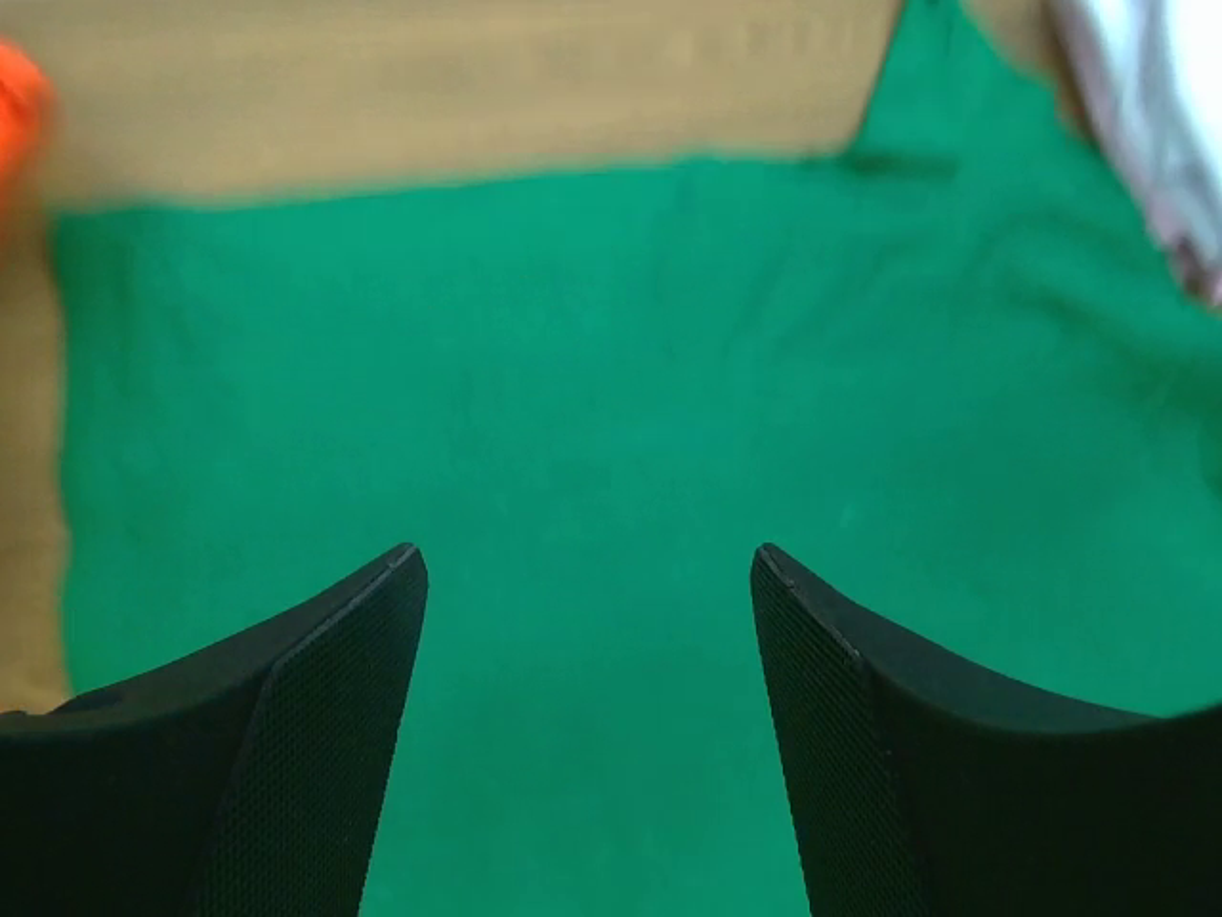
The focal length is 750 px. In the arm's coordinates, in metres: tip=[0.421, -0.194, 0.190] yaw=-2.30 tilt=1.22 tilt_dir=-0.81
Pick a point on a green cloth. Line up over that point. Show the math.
Green cloth: pixel (909, 358)
Going straight down, the gripper lands at: (511, 645)
Error right in the image ~ 0.194 m
Error up in the image ~ 0.145 m
Image right, in the arm's axes = (cos(yaw), sin(yaw)) = (cos(-2.30), sin(-2.30)) = (-0.666, -0.746)
Image up, in the arm's axes = (-sin(yaw), cos(yaw)) = (0.746, -0.666)
Move = error right * image right + error up * image up = 0.194 * (-0.666, -0.746) + 0.145 * (0.746, -0.666) = (-0.021, -0.241) m
Target = tip + move = (0.421, -0.194) + (-0.021, -0.241) = (0.400, -0.435) m
Length of the move = sqrt((-0.021)**2 + (-0.241)**2) = 0.242 m
Lined up before the move (within 0.02 m)? 0.242 >= 0.02, so no
